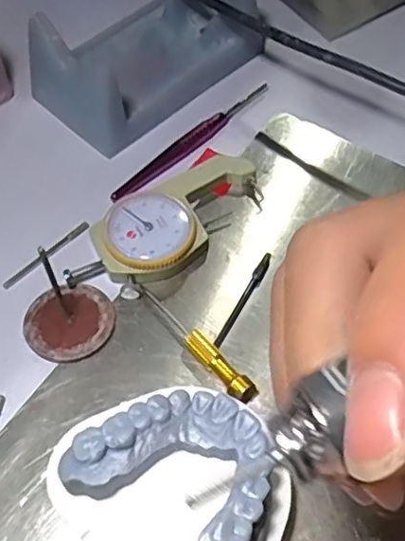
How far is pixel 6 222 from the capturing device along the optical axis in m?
0.28

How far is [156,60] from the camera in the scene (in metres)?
0.33

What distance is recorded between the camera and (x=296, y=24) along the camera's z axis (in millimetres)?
355

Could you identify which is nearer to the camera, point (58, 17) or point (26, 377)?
point (26, 377)

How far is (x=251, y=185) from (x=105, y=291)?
0.08m

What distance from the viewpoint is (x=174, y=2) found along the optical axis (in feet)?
1.10

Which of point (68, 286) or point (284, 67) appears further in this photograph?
point (284, 67)

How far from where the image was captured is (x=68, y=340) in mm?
243

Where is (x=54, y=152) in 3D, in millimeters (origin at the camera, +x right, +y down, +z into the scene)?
(-69, -55, 299)

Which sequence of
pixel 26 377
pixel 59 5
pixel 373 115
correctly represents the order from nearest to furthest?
1. pixel 26 377
2. pixel 373 115
3. pixel 59 5

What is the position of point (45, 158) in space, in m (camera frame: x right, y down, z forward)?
(-0.072, -0.051, 0.296)

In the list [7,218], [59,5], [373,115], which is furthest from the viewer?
[59,5]

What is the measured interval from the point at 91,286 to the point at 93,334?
23mm

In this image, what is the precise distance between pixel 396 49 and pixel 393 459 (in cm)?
30.8

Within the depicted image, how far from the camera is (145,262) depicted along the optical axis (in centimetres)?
25.2

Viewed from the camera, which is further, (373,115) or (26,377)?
(373,115)

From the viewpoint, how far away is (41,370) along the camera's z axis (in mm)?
237

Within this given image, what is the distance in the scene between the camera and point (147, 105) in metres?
0.31

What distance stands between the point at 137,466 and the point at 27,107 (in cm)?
19.7

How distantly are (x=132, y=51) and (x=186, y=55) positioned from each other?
2.8cm

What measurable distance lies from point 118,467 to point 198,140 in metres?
0.16

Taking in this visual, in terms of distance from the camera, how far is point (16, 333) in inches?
9.65

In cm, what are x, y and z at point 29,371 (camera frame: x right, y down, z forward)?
(-6.5, 3.8, 23.7)
